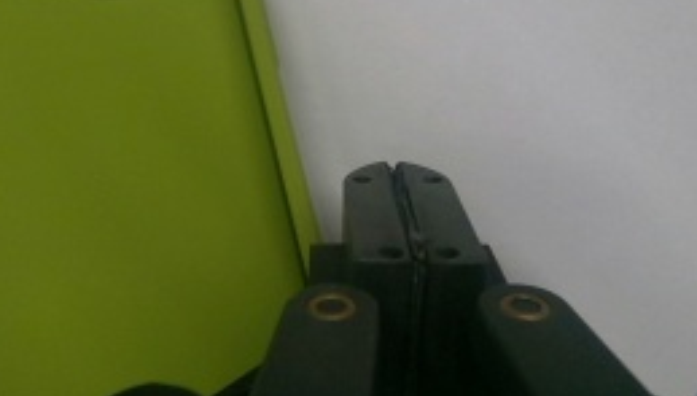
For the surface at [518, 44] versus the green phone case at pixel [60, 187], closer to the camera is the green phone case at pixel [60, 187].
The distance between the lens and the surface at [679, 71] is 14 cm.
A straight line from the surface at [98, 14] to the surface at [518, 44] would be 9 cm long.
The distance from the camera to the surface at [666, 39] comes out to 14 cm.
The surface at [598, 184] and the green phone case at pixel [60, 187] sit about 11 cm from each other.
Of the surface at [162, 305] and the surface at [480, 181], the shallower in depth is the surface at [162, 305].
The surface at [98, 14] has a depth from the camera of 12 cm.
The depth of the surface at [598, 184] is 13 cm.
